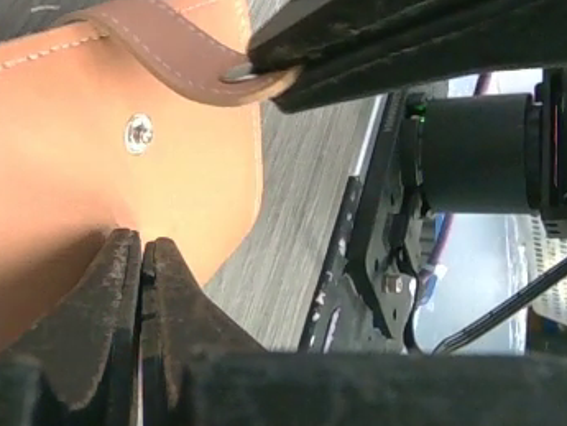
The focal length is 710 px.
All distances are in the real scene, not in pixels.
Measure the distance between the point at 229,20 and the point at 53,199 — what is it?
74mm

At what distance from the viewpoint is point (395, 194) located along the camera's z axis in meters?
0.373

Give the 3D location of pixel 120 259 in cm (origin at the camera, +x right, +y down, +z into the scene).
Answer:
(-2.8, 0.8, 12.0)

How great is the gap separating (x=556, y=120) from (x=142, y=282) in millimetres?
290

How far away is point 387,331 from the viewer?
37.4 centimetres

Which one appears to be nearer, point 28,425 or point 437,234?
point 28,425

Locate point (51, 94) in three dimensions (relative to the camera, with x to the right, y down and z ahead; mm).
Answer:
(-41, -21, 121)

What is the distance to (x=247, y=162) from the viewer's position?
0.195m

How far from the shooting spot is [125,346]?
0.086m

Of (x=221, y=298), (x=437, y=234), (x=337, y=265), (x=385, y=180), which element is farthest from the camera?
(x=437, y=234)

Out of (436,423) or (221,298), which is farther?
(221,298)

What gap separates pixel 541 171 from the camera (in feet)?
1.173

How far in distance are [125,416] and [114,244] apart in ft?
0.175

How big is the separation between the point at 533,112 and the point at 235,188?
22.5 centimetres

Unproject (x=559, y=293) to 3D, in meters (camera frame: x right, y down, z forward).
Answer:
(0.323, 0.094, 0.935)

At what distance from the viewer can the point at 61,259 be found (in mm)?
128

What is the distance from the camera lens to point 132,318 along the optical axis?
96mm

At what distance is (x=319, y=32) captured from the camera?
0.383ft

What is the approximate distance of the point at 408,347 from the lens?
425 millimetres

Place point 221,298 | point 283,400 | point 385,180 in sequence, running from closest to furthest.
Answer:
point 283,400 → point 221,298 → point 385,180

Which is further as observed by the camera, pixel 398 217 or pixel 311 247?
pixel 398 217

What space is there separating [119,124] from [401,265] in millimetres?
266
